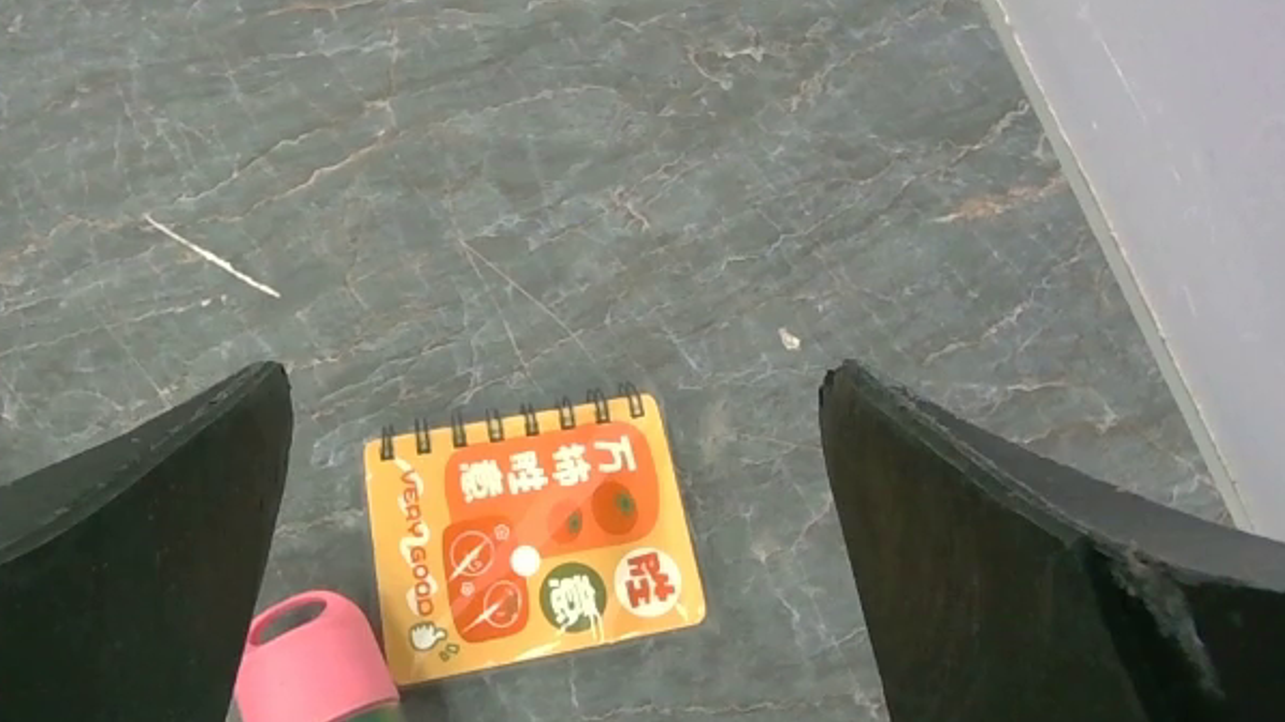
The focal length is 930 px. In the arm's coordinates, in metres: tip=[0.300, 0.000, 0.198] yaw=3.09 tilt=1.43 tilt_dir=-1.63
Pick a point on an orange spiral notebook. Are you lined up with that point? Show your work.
Orange spiral notebook: at (538, 536)
Spot straight below the gripper: (531, 608)
Gap right in the image ~ 0.002 m
Gap up in the image ~ 0.023 m
Image right, in the arm's axes = (cos(yaw), sin(yaw)) = (cos(3.09), sin(3.09)) = (-0.999, 0.052)
Image up, in the arm's axes = (-sin(yaw), cos(yaw)) = (-0.052, -0.999)
Move = gap right * image right + gap up * image up = 0.002 * (-0.999, 0.052) + 0.023 * (-0.052, -0.999) = (-0.003, -0.023) m
Goal = tip + move = (0.300, 0.000) + (-0.003, -0.023) = (0.297, -0.023) m
Distance to move = sqrt((-0.003)**2 + (-0.023)**2) = 0.023 m
Lined up (within 0.02 m)? 0.023 >= 0.02, so no
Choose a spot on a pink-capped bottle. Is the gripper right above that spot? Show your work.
Pink-capped bottle: at (314, 682)
Spot straight below the gripper: (531, 608)
Gap right in the image ~ -0.061 m
Gap up in the image ~ -0.027 m
Image right, in the arm's axes = (cos(yaw), sin(yaw)) = (cos(3.09), sin(3.09)) = (-0.999, 0.052)
Image up, in the arm's axes = (-sin(yaw), cos(yaw)) = (-0.052, -0.999)
Move = gap right * image right + gap up * image up = -0.061 * (-0.999, 0.052) + (-0.027) * (-0.052, -0.999) = (0.062, 0.024) m
Goal = tip + move = (0.300, 0.000) + (0.062, 0.024) = (0.362, 0.024) m
Distance to move = sqrt(0.062**2 + 0.024**2) = 0.066 m
Lined up (within 0.02 m)? 0.066 >= 0.02, so no
